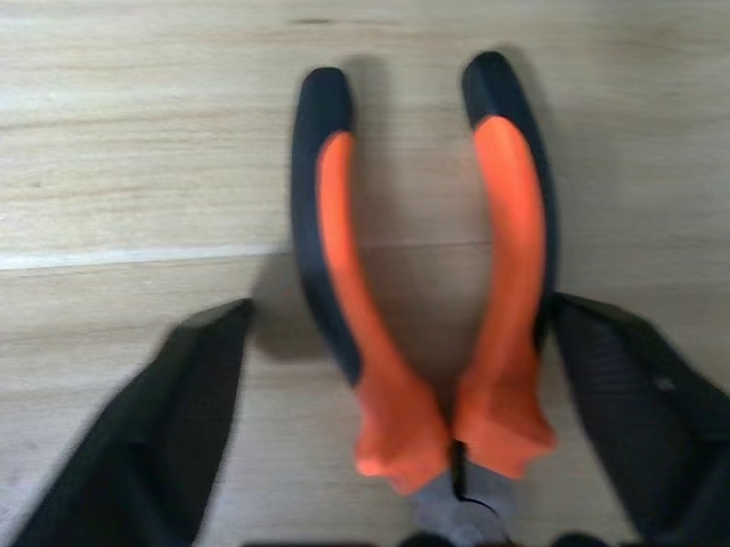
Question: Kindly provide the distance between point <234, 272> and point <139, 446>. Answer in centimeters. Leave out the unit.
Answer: 5.3

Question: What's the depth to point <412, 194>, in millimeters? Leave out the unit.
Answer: 109

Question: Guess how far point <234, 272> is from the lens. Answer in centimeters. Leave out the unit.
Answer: 10.8

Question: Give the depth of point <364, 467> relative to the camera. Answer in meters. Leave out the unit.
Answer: 0.092

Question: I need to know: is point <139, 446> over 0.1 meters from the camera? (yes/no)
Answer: No.

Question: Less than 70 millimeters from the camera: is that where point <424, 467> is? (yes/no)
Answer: No.

